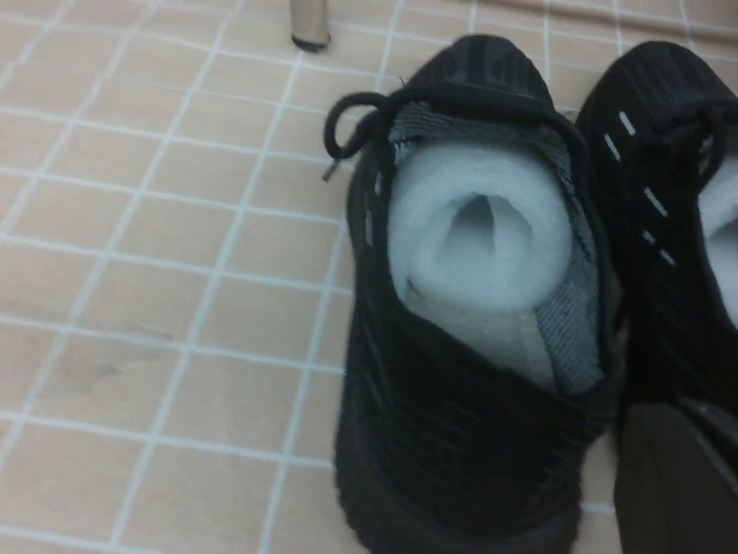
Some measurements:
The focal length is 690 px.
- How far away from the viewer does the spot at <687, 465> sit?
1) 9.4 cm
2) 18.8 cm
- 1)
- I need the depth offset of the spot at <560, 82> relative to the spot at <63, 244>, please.
1) 20.8 cm
2) 9.7 cm
- 2)
- Is the spot at <219, 309> less than 20 cm out from the lens?
1) No
2) Yes
- 1)
- Could you estimate how far the spot at <350, 228> is from the camera?
1) 16.2 cm
2) 32.5 cm
- 2)
- Camera-to-spot at <719, 301> range?
1) 10.1 cm
2) 39.4 cm
3) 20.0 cm
- 3)
- What's the range from the camera to the spot at <463, 411>?
1) 17.9 cm
2) 33.2 cm
- 1)
